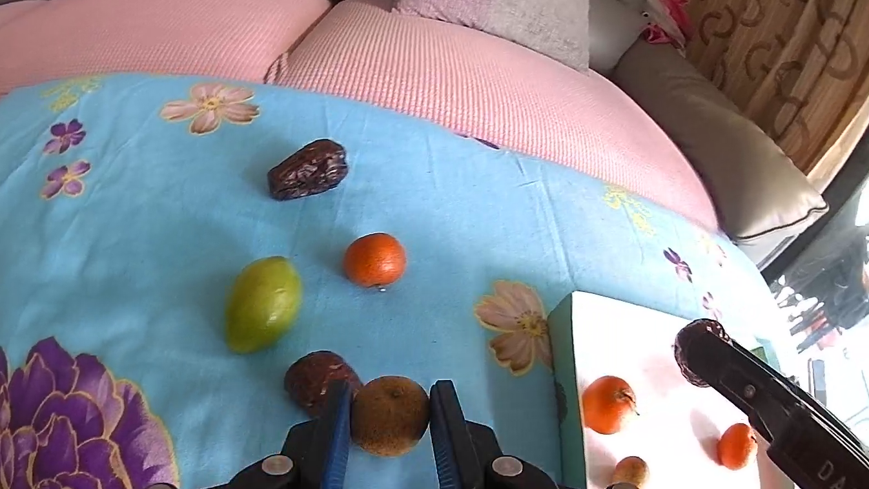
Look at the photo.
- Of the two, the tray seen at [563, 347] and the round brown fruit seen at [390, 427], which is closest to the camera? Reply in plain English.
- Between the tray seen at [563, 347] and the round brown fruit seen at [390, 427], the one more in the foreground is the round brown fruit.
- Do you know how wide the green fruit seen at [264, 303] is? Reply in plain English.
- The green fruit seen at [264, 303] is approximately 37mm in width.
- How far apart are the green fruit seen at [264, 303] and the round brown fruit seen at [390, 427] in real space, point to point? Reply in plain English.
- The straight-line distance between the green fruit seen at [264, 303] and the round brown fruit seen at [390, 427] is 98mm.
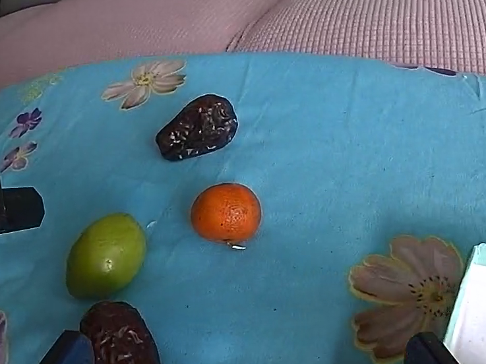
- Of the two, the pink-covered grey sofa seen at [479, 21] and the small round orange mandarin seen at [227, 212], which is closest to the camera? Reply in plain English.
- Between the pink-covered grey sofa seen at [479, 21] and the small round orange mandarin seen at [227, 212], the one more in the foreground is the small round orange mandarin.
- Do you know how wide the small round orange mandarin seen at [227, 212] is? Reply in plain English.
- The small round orange mandarin seen at [227, 212] is approximately 35mm in width.
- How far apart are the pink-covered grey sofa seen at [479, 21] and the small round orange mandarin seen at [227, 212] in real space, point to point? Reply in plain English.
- The straight-line distance between the pink-covered grey sofa seen at [479, 21] and the small round orange mandarin seen at [227, 212] is 345mm.
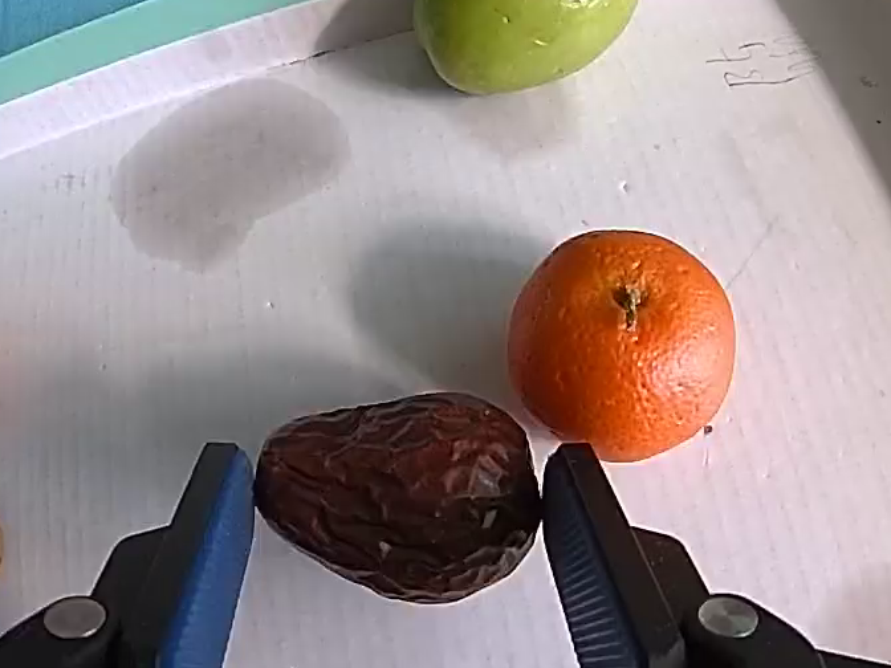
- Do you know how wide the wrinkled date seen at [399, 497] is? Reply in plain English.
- The wrinkled date seen at [399, 497] is approximately 42mm in width.
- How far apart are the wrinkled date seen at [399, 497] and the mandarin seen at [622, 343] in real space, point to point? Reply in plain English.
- The straight-line distance between the wrinkled date seen at [399, 497] and the mandarin seen at [622, 343] is 41mm.
